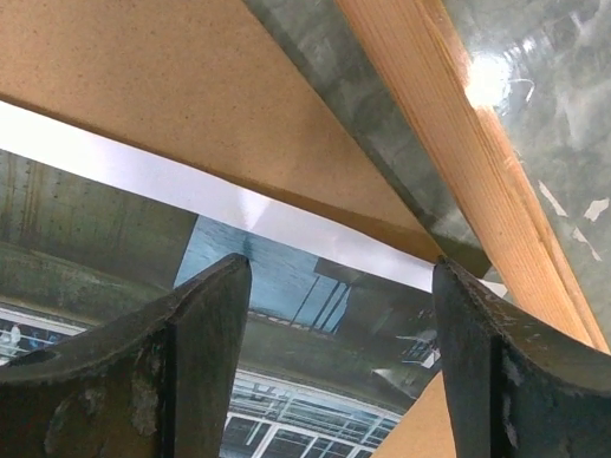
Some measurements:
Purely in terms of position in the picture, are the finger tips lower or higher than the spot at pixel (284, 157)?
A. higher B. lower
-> B.
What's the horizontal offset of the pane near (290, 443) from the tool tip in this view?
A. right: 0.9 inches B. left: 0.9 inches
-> B.
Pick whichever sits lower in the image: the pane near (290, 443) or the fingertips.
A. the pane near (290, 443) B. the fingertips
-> A.
